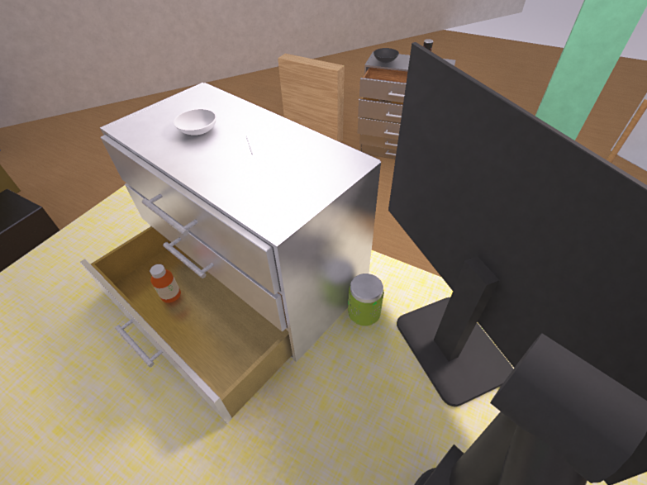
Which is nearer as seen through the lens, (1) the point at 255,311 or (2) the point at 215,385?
(2) the point at 215,385

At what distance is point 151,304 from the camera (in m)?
0.902

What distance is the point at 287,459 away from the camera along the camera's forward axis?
2.240 ft

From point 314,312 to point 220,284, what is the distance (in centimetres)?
30.3

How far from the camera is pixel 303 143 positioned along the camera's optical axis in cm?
71.2

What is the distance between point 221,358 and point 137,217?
570 millimetres

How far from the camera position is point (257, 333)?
0.844 m

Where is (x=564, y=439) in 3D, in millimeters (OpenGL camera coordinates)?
(204, -166, -320)

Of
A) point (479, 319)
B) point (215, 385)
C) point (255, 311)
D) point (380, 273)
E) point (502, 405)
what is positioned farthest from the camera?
point (380, 273)

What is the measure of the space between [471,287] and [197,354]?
57.4 centimetres

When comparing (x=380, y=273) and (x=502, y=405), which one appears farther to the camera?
(x=380, y=273)

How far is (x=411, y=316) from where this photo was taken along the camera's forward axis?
86.8 cm

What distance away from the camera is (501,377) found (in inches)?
30.21

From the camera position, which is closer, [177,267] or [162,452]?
[162,452]

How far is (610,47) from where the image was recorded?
5.073 ft

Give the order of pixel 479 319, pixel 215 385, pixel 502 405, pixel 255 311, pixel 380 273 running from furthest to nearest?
1. pixel 380 273
2. pixel 255 311
3. pixel 215 385
4. pixel 479 319
5. pixel 502 405

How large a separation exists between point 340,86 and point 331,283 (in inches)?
84.29

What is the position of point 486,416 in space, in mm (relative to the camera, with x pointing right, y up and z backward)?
(313, -335, -726)

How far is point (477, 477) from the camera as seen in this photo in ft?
1.452

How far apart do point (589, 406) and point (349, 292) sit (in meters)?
0.532

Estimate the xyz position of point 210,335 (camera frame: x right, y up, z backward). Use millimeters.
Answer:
(-254, -207, -844)

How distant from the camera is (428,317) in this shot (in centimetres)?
86.4

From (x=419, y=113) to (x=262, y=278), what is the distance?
15.69 inches
